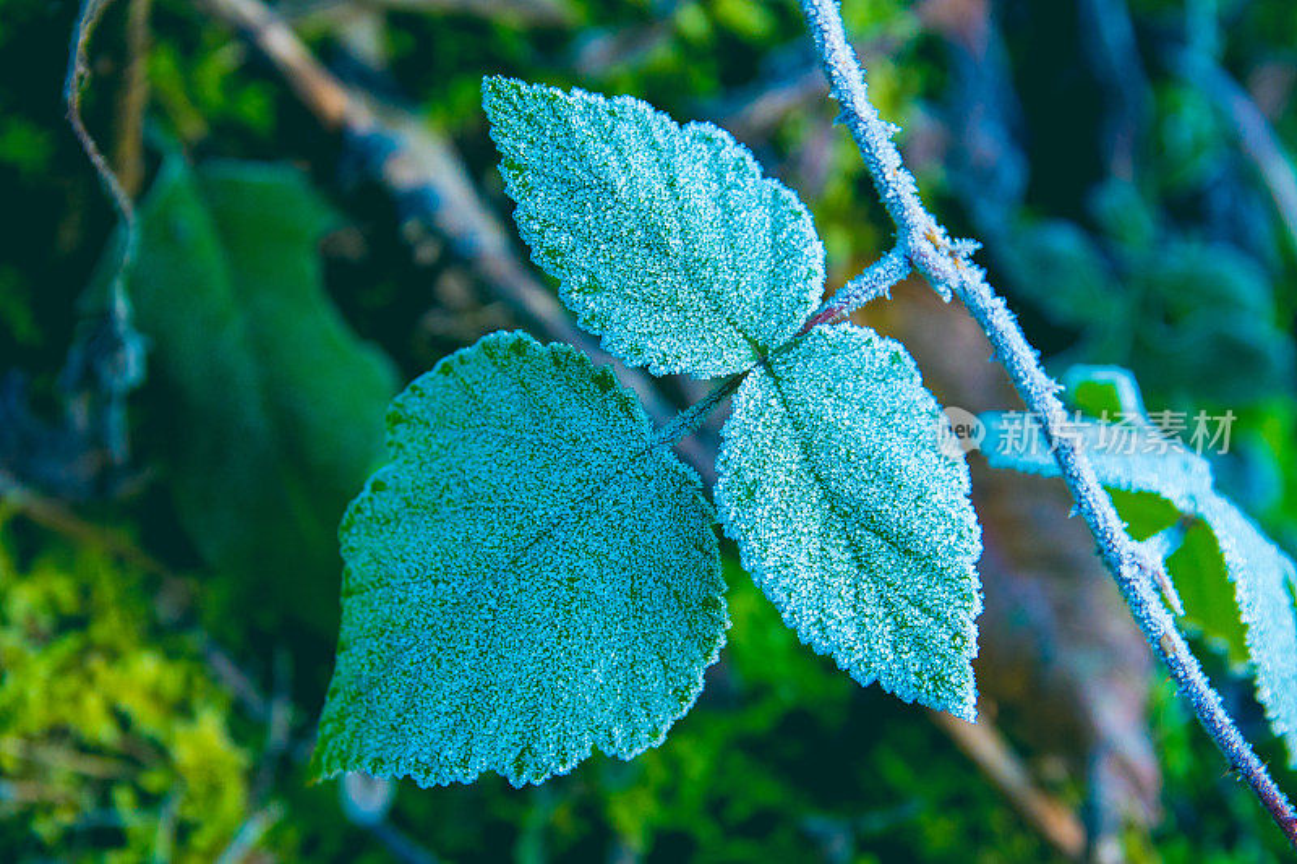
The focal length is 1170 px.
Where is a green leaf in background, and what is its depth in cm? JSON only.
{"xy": [256, 373], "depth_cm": 18.2}
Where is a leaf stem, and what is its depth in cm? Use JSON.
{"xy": [864, 287], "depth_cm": 10.5}
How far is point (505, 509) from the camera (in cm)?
10.5
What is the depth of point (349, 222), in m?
0.199
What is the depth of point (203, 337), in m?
0.182
